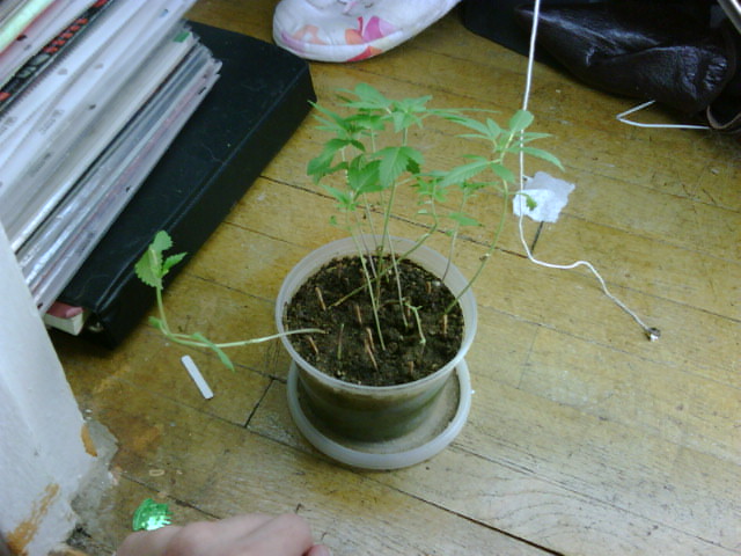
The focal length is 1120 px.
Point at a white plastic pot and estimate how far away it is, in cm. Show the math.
Pixel: (380, 408)
Edge pixels: (350, 239), (391, 468)
Size in the image = sqrt((391 - 350)^2 + (468 - 239)^2) = 233 px
True size ≈ 14.3 cm
Depth = focal length * true size / size in the image = 1120 * 14.3 / 233 = 68.7 cm
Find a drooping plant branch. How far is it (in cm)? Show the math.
Pixel: (155, 279)
Edge pixels: (139, 258), (236, 346)
Size in the image = sqrt((236 - 139)^2 + (346 - 258)^2) = 131 px
True size ≈ 6.7 cm
Depth = focal length * true size / size in the image = 1120 * 6.7 / 131 = 57.3 cm
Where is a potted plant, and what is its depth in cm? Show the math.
Pixel: (383, 279)
Edge pixels: (335, 456), (428, 99)
Size in the image = sqrt((428 - 335)^2 + (456 - 99)^2) = 369 px
True size ≈ 22.1 cm
Depth = focal length * true size / size in the image = 1120 * 22.1 / 369 = 67.1 cm
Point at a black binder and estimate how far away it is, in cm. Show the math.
Pixel: (196, 176)
Edge pixels: (85, 334), (286, 51)
Size in the image = sqrt((286 - 85)^2 + (334 - 51)^2) = 347 px
True size ≈ 24.7 cm
Depth = focal length * true size / size in the image = 1120 * 24.7 / 347 = 79.7 cm
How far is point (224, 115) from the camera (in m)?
0.827
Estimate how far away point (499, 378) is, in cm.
72.9
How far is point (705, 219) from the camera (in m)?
0.816
